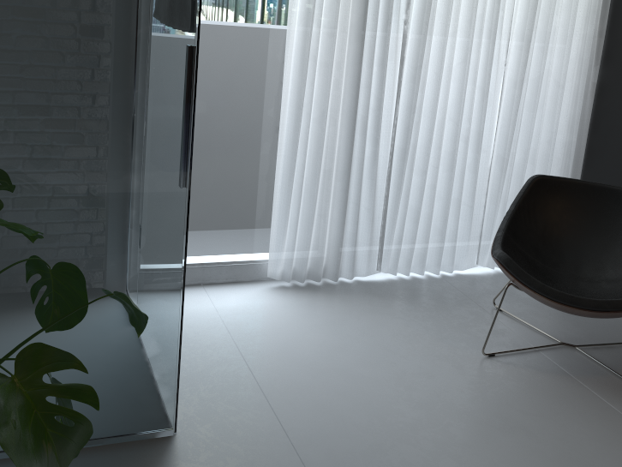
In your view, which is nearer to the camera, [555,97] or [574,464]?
[574,464]

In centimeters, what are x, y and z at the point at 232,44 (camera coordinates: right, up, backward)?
(-37, 88, -347)

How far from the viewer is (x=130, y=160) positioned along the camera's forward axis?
7.29 feet

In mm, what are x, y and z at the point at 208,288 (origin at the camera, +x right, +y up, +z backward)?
(-496, -262, -3729)

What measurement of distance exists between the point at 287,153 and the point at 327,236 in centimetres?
51

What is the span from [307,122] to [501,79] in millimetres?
1102

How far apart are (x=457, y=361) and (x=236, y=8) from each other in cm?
185

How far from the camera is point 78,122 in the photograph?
2.13m

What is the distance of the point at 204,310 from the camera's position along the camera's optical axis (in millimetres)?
3491

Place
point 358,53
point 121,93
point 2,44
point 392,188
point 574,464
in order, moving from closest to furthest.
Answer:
point 2,44 < point 121,93 < point 574,464 < point 358,53 < point 392,188

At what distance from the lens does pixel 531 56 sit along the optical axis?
12.8 feet

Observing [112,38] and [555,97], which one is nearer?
[112,38]

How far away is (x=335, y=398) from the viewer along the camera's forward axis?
2879 mm

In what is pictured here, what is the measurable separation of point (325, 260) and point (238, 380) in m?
1.12

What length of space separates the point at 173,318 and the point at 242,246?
141 centimetres

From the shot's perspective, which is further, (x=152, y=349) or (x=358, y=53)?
(x=358, y=53)

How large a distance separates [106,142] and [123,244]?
320 mm

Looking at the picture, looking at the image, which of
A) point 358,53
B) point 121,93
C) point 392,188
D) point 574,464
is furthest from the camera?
point 392,188

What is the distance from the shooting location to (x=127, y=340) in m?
2.41

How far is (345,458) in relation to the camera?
2.54m

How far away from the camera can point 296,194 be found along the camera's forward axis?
372 centimetres

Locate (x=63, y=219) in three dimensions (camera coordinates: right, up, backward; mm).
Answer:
(-717, 41, -2212)

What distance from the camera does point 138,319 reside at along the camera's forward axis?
196cm
